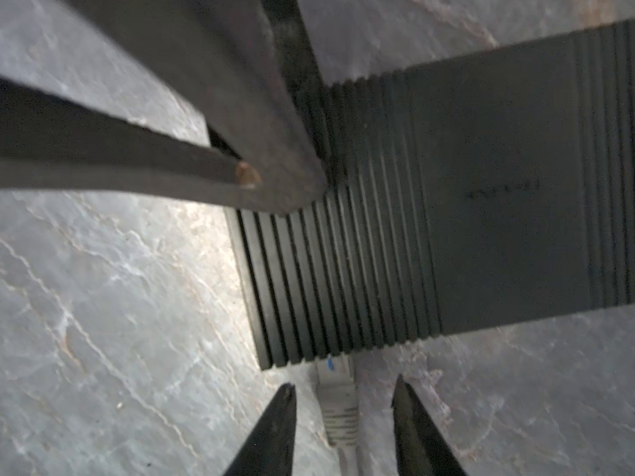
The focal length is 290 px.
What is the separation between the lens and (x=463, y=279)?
7.3 centimetres

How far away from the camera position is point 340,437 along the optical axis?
0.103 m

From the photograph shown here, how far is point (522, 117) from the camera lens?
67mm

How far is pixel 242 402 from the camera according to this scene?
4.57 inches

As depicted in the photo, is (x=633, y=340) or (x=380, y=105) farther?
(x=633, y=340)

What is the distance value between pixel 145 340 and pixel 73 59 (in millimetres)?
94

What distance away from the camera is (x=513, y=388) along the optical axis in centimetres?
10.3

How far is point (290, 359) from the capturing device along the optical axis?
0.080 m

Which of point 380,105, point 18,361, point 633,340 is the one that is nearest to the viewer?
point 380,105

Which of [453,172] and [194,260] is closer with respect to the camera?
[453,172]

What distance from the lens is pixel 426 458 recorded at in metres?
0.063

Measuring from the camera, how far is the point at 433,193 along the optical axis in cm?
7.1

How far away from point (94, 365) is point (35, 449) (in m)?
0.044

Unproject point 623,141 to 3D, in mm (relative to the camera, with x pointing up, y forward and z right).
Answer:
(22, 65, 76)

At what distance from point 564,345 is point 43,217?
0.629 ft

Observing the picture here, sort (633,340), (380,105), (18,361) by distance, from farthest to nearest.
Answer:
(18,361) → (633,340) → (380,105)

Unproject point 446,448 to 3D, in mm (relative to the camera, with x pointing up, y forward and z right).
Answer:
(-45, 65, 30)

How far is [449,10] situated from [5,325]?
18.9cm

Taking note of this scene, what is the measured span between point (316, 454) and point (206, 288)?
0.073 metres

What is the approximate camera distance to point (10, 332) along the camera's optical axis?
123 mm

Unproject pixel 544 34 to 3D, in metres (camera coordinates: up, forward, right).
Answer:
(0.060, 0.085, 0.072)

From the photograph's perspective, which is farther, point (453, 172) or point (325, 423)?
point (325, 423)

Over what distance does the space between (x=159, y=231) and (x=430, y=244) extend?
9.2 cm
